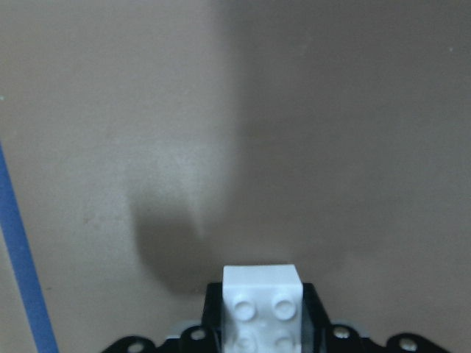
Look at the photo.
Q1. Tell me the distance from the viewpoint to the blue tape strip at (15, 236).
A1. around 16.3 cm

